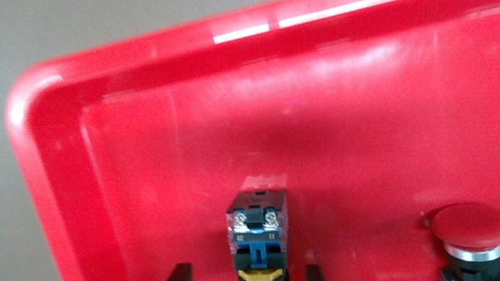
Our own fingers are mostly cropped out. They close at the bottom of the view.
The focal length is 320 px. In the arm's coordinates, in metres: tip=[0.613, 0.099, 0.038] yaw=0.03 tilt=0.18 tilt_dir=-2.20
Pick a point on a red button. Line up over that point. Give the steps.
Red button: pixel (259, 258)
Where the gripper would land: (250, 270)
Offset right in the image ≈ 0.004 m
Offset up in the image ≈ 0.006 m
Image right, in the arm's axes = (cos(yaw), sin(yaw)) = (cos(0.03), sin(0.03)) = (1.000, 0.030)
Image up, in the arm's axes = (-sin(yaw), cos(yaw)) = (-0.030, 1.000)
Move = offset right × image right + offset up × image up = 0.004 × (1.000, 0.030) + 0.006 × (-0.030, 1.000) = (0.004, 0.006) m
Target = tip + move = (0.613, 0.099) + (0.004, 0.006) = (0.617, 0.105) m
Distance to move = √(0.004² + 0.006²) = 0.007 m
Lined up already (within 0.02 m)? 0.007 < 0.02, so yes
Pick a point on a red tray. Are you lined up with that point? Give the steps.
Red tray: pixel (50, 196)
Where the gripper would land: (250, 270)
Offset right in the image ≈ -0.114 m
Offset up in the image ≈ 0.038 m
Image right, in the arm's axes = (cos(yaw), sin(yaw)) = (cos(0.03), sin(0.03)) = (1.000, 0.030)
Image up, in the arm's axes = (-sin(yaw), cos(yaw)) = (-0.030, 1.000)
Move = offset right × image right + offset up × image up = -0.114 × (1.000, 0.030) + 0.038 × (-0.030, 1.000) = (-0.115, 0.035) m
Target = tip + move = (0.613, 0.099) + (-0.115, 0.035) = (0.498, 0.134) m
Distance to move = √((-0.115)² + 0.035²) = 0.120 m
Lined up (within 0.02 m)? 0.120 ≥ 0.02, so no
